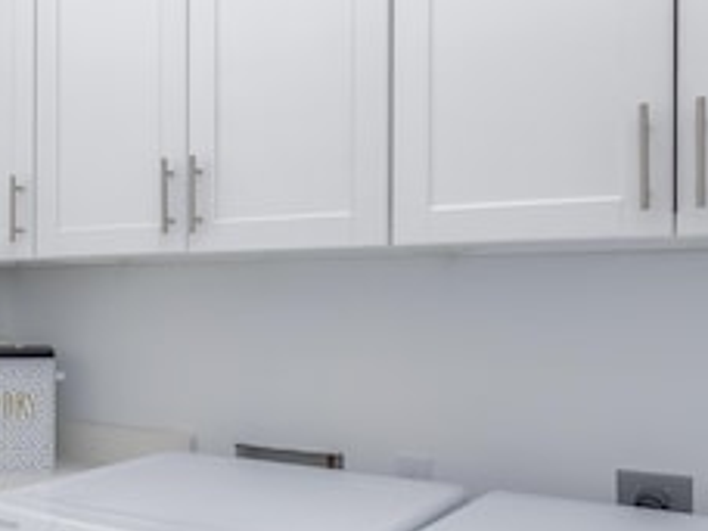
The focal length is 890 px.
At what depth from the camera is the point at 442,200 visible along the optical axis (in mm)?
1501

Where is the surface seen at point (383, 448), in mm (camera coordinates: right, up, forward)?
(46, -374, 1865)

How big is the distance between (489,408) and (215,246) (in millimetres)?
599

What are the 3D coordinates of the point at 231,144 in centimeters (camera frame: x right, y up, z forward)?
(-24, 23, 167)

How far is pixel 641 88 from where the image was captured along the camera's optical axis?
1392 millimetres

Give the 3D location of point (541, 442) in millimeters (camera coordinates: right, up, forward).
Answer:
(321, -326, 1739)

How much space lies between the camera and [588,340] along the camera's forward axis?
172 cm

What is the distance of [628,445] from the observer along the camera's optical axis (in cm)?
168

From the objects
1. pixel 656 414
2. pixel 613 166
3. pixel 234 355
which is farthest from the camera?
pixel 234 355

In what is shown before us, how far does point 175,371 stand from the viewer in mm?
2082

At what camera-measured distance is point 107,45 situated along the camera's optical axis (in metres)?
1.80

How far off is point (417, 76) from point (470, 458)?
0.73m

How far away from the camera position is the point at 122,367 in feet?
7.05

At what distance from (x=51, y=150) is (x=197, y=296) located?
18.9 inches

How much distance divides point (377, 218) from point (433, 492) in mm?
476

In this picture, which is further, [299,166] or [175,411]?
[175,411]

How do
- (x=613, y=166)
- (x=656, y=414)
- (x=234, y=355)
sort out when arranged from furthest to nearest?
(x=234, y=355) → (x=656, y=414) → (x=613, y=166)

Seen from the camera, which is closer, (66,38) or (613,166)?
(613,166)

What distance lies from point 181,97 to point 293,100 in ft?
0.81

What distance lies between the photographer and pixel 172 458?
181cm

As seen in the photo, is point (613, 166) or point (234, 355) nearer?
point (613, 166)

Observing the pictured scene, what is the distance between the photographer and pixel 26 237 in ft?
6.19

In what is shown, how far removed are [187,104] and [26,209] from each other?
0.47 metres
